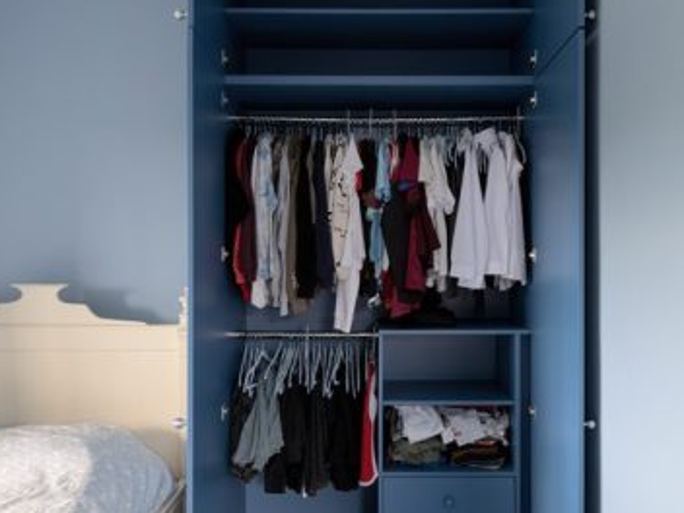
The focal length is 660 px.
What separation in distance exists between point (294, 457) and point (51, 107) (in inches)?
69.1

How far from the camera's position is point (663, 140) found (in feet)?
4.77

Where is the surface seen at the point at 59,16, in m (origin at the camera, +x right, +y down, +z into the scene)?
(-1.17, -1.00, 2.82)

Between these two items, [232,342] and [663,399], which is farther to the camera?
[232,342]

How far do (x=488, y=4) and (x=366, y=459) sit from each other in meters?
1.98

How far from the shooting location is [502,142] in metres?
2.50

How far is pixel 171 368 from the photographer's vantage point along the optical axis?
2.66 meters

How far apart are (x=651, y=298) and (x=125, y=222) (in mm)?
2090

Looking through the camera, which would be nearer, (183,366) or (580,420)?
(580,420)

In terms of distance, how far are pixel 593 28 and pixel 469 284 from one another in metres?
1.00

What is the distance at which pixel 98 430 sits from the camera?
2.44m

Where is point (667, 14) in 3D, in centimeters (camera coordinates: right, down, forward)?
(73, -54, 142)

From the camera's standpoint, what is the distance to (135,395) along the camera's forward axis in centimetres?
268

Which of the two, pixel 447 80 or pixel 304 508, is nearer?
pixel 447 80

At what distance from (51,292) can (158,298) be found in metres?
0.41

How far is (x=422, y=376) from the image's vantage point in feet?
9.37

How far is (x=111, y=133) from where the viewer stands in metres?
2.81

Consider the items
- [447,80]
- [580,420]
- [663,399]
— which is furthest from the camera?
[447,80]

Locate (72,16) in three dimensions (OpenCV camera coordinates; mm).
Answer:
(-1111, -1000, 2812)

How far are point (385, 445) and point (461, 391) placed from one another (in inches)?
14.7

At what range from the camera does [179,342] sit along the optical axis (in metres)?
2.66

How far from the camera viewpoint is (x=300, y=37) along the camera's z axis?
275cm

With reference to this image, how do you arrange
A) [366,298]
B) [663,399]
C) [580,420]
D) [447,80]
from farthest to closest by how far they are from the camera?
[366,298], [447,80], [580,420], [663,399]
